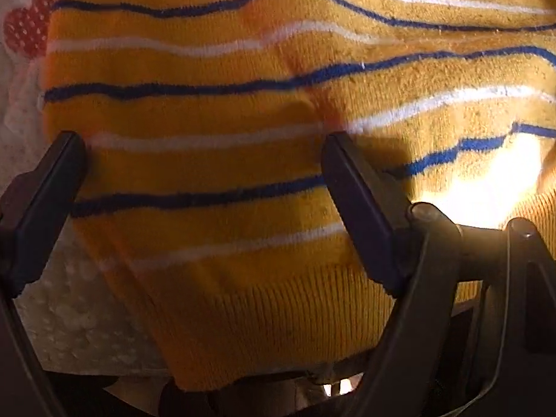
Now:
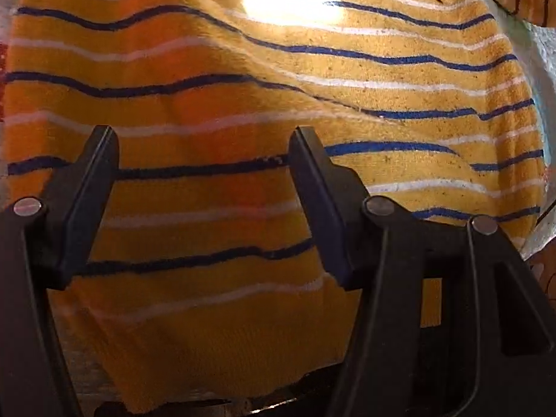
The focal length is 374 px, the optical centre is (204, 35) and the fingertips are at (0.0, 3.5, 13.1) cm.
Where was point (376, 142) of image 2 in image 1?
[465, 58]
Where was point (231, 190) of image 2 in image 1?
[311, 104]
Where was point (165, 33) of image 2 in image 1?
out of view
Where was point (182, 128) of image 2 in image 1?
[256, 43]
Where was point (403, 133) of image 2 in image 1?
[490, 49]
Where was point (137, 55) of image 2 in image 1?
out of view
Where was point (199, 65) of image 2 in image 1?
out of view
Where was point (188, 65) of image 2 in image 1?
out of view
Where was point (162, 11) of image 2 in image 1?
out of view
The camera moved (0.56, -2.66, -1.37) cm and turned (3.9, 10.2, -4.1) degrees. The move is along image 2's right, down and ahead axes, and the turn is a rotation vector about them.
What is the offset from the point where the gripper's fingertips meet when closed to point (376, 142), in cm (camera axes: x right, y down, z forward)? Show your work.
Match in image 1: (465, 58)
Lens distortion: too large to triangulate
Depth ≈ 15.4 cm
Right of the camera ≈ 7.9 cm
Down from the camera ≈ 4.9 cm
From the fingertips = (right, down, depth) − fingertips = (7.9, 4.9, 15.4) − (0.0, 3.5, 13.1) = (7.9, 1.4, 2.3) cm
Is that point where the fingertips would close? no
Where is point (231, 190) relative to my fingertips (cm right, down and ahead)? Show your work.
Match in image 1: (311, 104)
Lens distortion: too large to triangulate
Depth ≈ 14.6 cm
Right of the camera ≈ 1.1 cm
Down from the camera ≈ 6.5 cm
From the fingertips = (right, down, depth) − fingertips = (1.1, 6.5, 14.6) − (0.0, 3.5, 13.1) = (1.1, 3.0, 1.5) cm
Is that point where the fingertips would close? no
